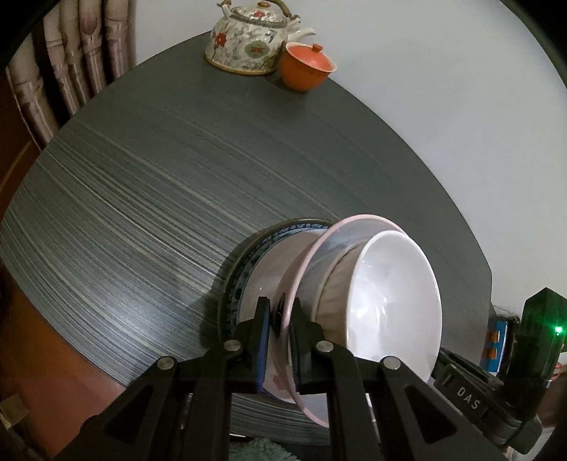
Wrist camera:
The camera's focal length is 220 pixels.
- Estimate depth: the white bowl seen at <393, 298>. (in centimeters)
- I'd estimate 16.5 centimeters.
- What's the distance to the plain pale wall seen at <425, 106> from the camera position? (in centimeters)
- That's 30.6 centimeters.
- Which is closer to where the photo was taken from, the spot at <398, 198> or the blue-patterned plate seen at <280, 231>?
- The blue-patterned plate seen at <280, 231>, it seems.
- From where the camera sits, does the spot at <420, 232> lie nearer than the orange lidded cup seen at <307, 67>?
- No
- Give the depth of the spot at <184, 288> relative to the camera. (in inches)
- 7.5 inches, roughly.
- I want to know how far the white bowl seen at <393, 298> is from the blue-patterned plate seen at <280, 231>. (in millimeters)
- 119 millimeters or so.
